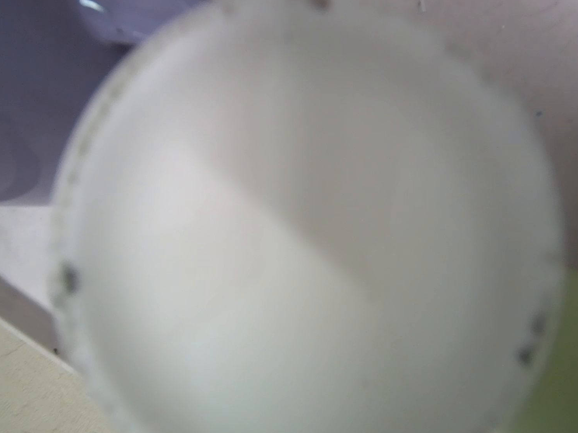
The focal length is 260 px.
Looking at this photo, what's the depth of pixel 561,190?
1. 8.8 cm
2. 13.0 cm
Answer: 2
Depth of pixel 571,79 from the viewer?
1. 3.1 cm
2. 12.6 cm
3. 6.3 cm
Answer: 2
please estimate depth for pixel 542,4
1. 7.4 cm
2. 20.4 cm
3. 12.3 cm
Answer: 3
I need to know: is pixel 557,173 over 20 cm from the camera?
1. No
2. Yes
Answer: 1
